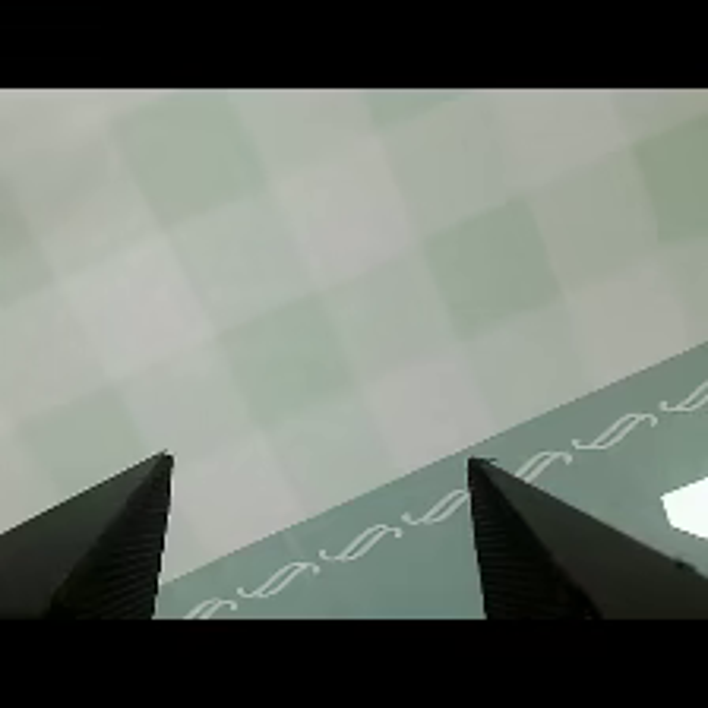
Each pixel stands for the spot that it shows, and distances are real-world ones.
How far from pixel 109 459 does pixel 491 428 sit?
14.0cm

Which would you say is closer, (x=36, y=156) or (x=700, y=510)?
(x=36, y=156)

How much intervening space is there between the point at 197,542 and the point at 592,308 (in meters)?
0.168

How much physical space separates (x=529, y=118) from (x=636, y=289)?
72 mm

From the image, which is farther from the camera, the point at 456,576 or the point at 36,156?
the point at 456,576

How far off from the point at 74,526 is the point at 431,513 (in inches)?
8.35

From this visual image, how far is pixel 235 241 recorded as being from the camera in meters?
0.256

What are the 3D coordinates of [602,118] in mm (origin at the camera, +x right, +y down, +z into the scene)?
(91, -83, 254)

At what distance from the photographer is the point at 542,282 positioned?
268 mm

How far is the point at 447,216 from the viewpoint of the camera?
0.259 m

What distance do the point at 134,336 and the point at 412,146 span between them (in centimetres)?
11.4

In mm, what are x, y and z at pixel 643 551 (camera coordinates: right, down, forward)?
(35, 21, 86)

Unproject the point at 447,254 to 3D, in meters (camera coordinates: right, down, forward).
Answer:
(0.041, -0.039, 0.263)

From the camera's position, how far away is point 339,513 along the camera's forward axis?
0.935ft

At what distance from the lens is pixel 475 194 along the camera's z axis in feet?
0.846

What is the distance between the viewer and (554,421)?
0.282 meters

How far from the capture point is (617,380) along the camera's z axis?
0.279 metres

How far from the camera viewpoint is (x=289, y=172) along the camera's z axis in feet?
0.825

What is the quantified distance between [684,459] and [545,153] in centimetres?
12.9

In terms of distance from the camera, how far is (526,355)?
0.900 feet
